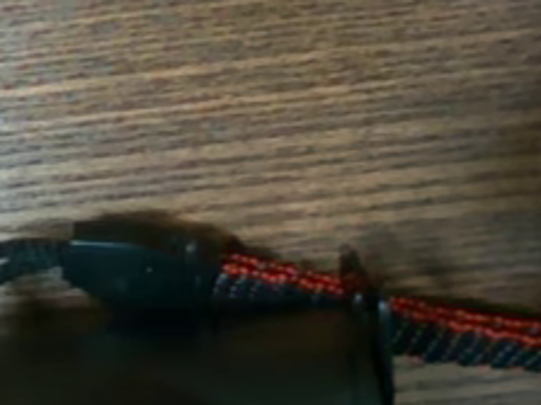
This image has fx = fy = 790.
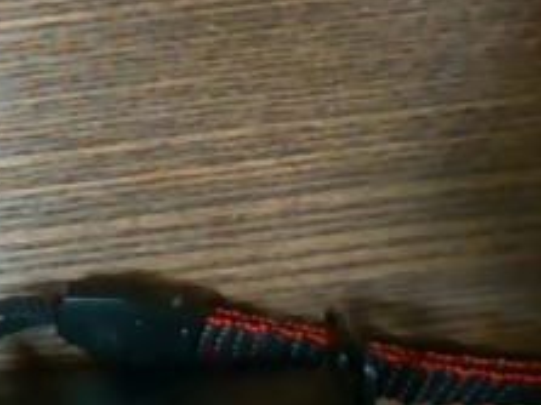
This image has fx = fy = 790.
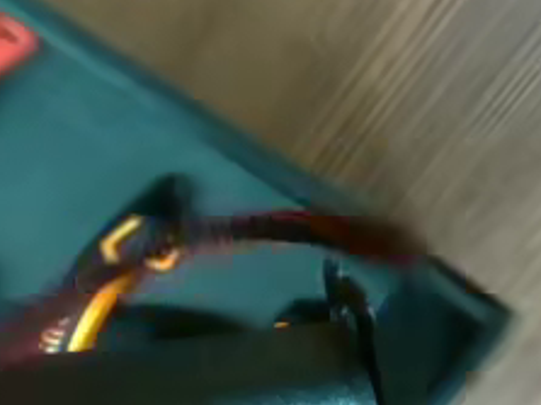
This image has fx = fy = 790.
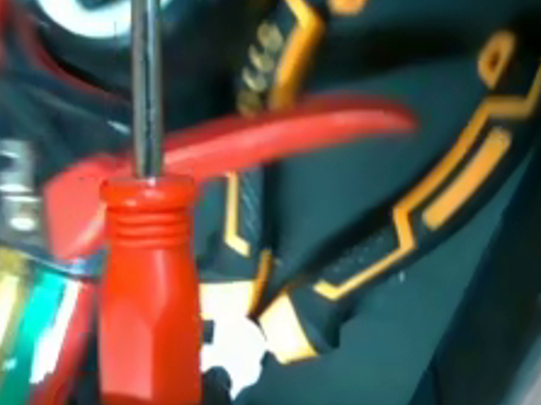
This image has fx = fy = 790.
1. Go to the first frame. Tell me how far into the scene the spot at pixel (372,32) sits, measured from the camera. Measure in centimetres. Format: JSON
{"value_cm": 8.9}
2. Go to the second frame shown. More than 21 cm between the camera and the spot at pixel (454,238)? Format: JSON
{"value": false}
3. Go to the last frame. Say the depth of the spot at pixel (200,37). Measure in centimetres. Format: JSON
{"value_cm": 18.7}
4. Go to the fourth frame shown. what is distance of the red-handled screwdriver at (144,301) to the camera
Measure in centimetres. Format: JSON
{"value_cm": 7.6}
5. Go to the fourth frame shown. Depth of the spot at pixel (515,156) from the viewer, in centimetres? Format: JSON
{"value_cm": 19.9}
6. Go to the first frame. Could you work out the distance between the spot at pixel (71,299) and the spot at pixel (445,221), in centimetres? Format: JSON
{"value_cm": 4.4}
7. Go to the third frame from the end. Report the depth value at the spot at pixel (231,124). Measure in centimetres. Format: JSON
{"value_cm": 9.4}
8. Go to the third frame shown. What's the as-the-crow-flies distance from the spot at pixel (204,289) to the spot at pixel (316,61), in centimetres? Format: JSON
{"value_cm": 6.8}
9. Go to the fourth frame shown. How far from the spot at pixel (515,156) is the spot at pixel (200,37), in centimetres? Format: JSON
{"value_cm": 8.0}
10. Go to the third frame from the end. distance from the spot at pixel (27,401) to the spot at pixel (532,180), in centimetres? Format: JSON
{"value_cm": 6.4}
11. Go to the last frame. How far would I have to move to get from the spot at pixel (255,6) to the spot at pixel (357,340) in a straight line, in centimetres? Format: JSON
{"value_cm": 9.8}
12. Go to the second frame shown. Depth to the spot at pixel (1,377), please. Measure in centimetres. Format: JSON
{"value_cm": 9.2}
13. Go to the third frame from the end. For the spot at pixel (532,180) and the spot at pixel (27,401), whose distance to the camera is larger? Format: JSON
{"value": "spot at pixel (532,180)"}
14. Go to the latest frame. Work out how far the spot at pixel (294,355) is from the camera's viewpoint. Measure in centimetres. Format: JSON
{"value_cm": 21.6}
